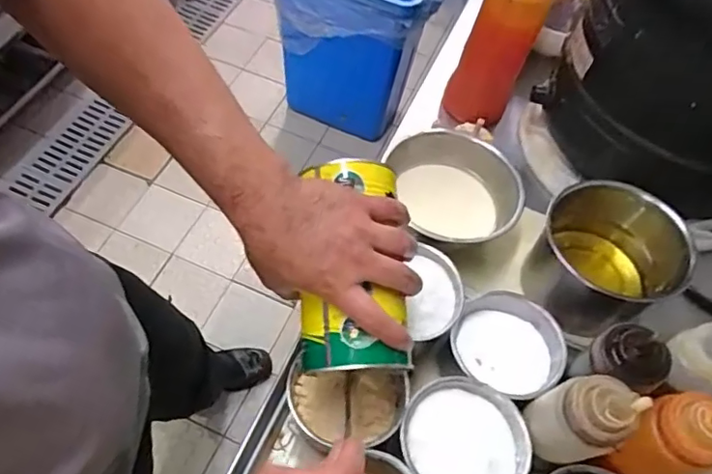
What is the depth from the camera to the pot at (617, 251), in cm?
63.1
